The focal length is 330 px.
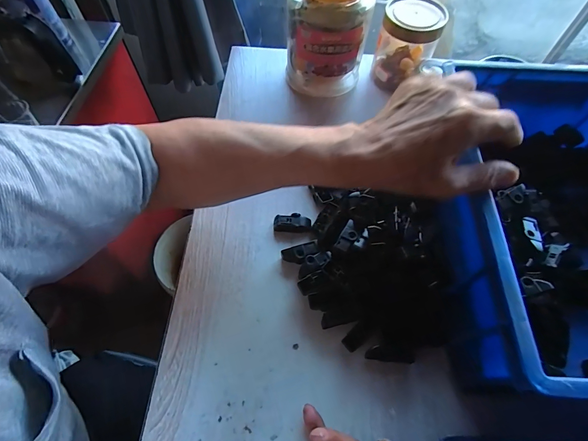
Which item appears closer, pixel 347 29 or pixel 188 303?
pixel 188 303

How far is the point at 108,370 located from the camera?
513 mm

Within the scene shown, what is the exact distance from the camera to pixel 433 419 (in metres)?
0.31

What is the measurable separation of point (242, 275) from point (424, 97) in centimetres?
26.1

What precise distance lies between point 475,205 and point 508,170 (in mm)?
37

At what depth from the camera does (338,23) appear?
0.42 meters

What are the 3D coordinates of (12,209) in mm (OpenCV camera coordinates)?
(-177, -7, 204)

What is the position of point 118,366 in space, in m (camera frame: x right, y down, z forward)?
(-0.280, 0.234, 0.518)

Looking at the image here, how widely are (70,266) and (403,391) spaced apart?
1.098 ft

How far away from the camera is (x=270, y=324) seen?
35.4 cm

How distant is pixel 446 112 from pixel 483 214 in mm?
94

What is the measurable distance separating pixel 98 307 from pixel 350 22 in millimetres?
916

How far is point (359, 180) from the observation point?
11.20 inches

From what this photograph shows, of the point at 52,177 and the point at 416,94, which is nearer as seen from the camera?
the point at 52,177

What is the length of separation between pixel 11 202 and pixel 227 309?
0.720 feet

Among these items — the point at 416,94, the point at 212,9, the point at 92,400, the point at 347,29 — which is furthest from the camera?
the point at 212,9

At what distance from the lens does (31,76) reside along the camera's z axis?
0.57 meters

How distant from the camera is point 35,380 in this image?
25.3cm

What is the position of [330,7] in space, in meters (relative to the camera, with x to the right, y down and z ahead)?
(0.045, -0.265, 0.409)

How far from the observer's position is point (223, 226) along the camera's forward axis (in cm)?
40.6

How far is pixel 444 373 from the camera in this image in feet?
1.05

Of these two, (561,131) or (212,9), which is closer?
(561,131)

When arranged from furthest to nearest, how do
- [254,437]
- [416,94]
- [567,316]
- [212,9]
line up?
[212,9]
[567,316]
[254,437]
[416,94]
